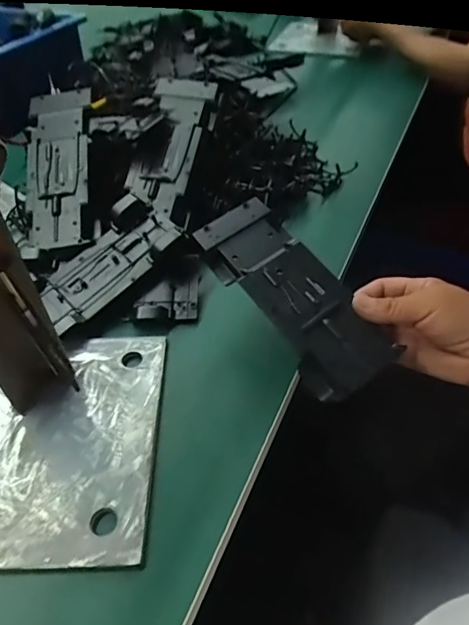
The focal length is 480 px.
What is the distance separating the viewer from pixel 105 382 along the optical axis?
1.338 ft

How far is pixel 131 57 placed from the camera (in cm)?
76.5

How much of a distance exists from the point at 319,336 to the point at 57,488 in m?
0.225

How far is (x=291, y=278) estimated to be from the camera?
399 mm

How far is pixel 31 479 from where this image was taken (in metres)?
0.350

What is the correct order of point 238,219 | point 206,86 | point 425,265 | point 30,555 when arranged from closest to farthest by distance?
point 30,555
point 238,219
point 206,86
point 425,265

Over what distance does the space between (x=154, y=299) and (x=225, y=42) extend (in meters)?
0.907

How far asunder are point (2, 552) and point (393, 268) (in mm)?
1024

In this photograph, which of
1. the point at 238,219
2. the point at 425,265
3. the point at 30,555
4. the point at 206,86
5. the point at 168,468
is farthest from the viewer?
the point at 425,265

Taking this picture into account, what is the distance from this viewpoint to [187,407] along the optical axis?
39.9 cm

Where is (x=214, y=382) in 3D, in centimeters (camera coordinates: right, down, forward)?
(-1.8, 6.2, 42.1)

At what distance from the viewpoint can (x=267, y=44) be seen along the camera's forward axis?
1.063m

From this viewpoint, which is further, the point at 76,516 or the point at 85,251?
the point at 85,251

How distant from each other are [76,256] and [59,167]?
10.1cm

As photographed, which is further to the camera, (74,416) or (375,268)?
(375,268)

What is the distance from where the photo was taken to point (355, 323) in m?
0.375

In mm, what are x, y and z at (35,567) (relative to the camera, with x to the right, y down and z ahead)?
(-129, 165, 308)

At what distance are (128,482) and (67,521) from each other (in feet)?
0.154

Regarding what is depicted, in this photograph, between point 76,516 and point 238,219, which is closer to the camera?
point 76,516

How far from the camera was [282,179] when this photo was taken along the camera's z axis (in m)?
0.586

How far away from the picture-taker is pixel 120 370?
417mm

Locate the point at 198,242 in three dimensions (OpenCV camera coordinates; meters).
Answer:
(-0.032, -0.063, 0.430)

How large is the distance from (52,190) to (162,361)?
0.232 metres
